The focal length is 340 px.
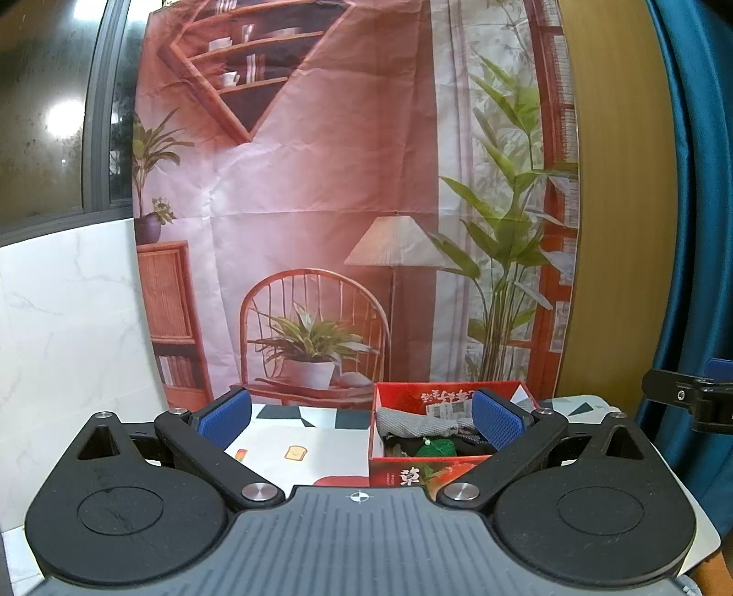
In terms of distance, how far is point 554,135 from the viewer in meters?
0.69

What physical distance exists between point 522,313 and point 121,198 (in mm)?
1426

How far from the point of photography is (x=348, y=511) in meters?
0.06

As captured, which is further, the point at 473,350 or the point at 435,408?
the point at 473,350

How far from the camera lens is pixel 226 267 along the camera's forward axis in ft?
2.80

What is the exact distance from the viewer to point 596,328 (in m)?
0.78

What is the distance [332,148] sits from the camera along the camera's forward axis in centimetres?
75.0

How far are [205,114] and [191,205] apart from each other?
0.25 metres

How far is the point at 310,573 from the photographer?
1.57 inches

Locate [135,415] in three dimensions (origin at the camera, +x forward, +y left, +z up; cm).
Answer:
(104.8, 84.8, -39.8)

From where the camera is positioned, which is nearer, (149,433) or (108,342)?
(149,433)

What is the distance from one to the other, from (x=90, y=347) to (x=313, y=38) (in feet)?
3.81

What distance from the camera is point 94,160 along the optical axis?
897mm

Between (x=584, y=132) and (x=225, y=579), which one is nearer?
(x=225, y=579)

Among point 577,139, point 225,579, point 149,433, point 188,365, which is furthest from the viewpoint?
point 188,365

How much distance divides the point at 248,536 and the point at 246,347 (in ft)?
3.04

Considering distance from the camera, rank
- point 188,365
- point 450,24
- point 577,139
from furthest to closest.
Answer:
point 188,365 > point 577,139 > point 450,24

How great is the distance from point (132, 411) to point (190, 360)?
16.50 inches

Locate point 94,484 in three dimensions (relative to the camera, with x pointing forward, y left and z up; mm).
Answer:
(49, 56, -37)

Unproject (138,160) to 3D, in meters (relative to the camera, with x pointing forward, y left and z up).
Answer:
(0.774, 0.645, 0.432)

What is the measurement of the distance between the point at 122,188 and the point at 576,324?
1607 millimetres

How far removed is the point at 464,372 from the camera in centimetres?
90.4

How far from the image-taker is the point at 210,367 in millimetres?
946
